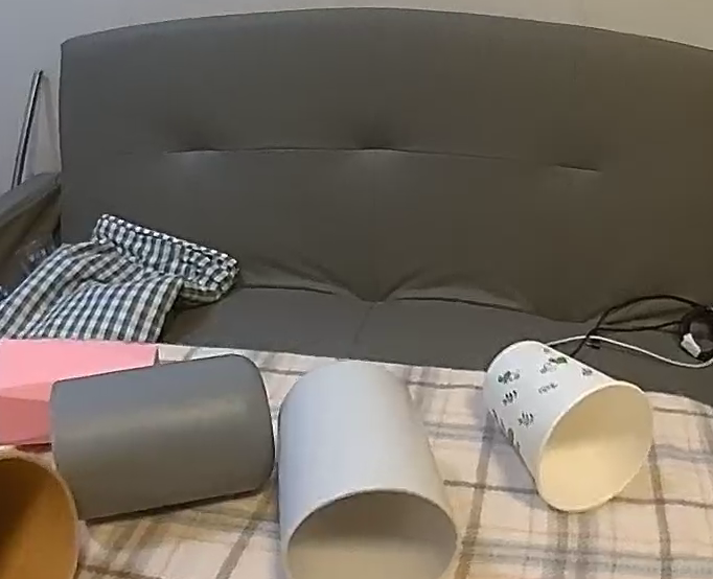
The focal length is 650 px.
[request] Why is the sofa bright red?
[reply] It isn't red; it's dark grey.
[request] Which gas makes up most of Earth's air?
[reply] Nitrogen makes up most of Earth's air, at about 78 percent.
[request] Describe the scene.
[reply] Several cups lie on their sides on a plaid cloth, along with a pink object at the left. Behind them is a dark grey sofa with a checked garment or cloth and some cables on it.
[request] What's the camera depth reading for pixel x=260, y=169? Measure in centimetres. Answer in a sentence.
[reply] In camera coordinates, pixel x=260, y=169 has a depth of 99.5 centimetres.
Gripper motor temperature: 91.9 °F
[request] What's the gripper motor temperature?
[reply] The gripper motor temperature is 91.9 °F.
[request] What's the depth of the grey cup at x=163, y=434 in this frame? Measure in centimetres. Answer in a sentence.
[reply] The grey cup at x=163, y=434 lies at roughly 27.6 centimetres from the camera.
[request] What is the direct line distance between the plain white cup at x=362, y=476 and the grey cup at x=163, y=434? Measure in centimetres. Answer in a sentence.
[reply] The grey cup at x=163, y=434 lies at a distance from the plain white cup at x=362, y=476 of about 10.2 centimetres.
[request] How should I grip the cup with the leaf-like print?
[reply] Grip it gently around the sides, since squeezing too hard could crush it.
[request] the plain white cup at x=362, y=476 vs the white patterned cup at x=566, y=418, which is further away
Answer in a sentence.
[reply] Of the plain white cup at x=362, y=476 and the white patterned cup at x=566, y=418, the one with the larger depth is the white patterned cup.
